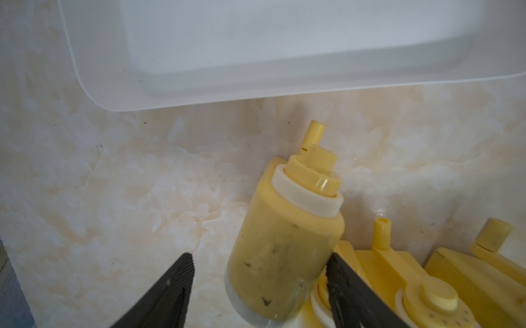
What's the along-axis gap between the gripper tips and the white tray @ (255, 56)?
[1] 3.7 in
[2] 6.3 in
[1] 3.7 in
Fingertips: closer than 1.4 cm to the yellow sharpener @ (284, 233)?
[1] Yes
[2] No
[2] No
